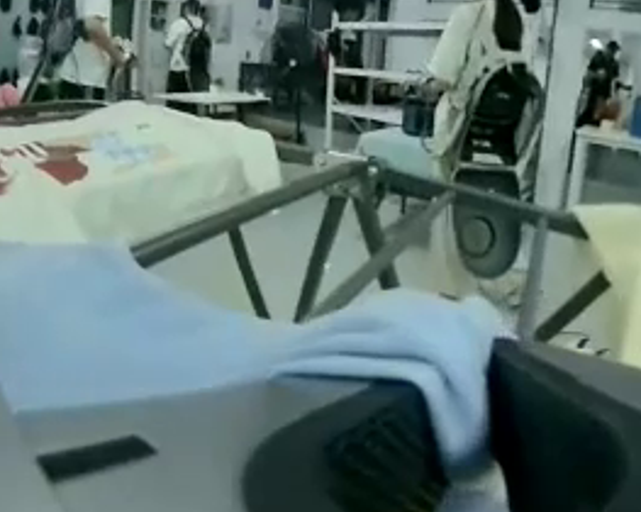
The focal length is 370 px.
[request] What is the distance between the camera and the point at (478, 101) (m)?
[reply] approximately 1.11 metres
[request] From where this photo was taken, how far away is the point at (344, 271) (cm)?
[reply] approximately 199 centimetres
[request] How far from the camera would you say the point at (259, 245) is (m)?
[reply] approximately 2.35 metres
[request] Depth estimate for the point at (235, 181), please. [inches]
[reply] approximately 18 inches
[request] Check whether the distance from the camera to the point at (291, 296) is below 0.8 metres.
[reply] no
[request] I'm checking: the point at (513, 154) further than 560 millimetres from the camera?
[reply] yes
